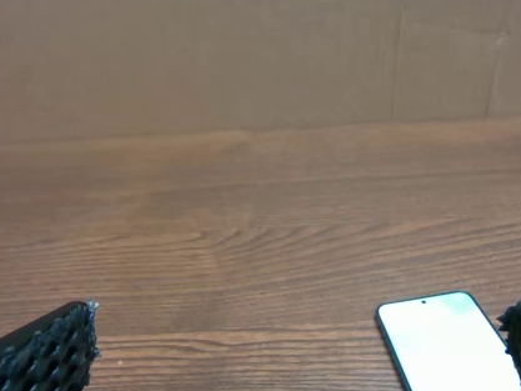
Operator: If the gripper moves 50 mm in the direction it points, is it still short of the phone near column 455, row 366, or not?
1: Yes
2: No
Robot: 1
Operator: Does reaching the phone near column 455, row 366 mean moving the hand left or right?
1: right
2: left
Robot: 1
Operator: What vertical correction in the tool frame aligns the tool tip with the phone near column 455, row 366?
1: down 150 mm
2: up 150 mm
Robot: 1
